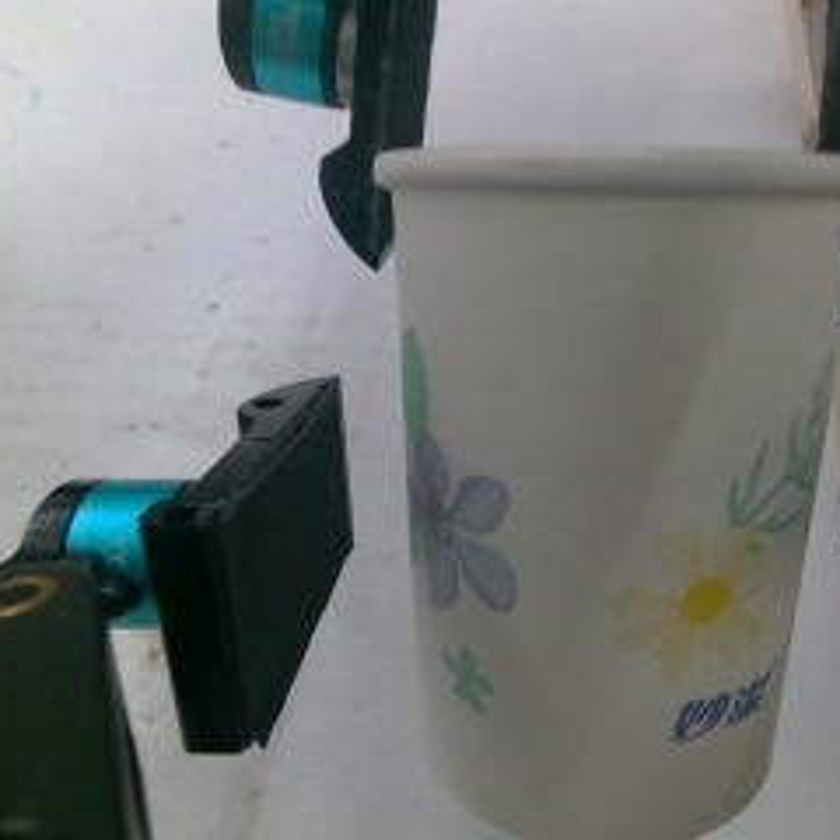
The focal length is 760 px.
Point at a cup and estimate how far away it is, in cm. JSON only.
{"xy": [617, 509], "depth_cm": 7.8}
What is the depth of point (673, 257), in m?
0.068
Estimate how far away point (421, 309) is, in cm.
8.1
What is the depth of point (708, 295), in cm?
7.0
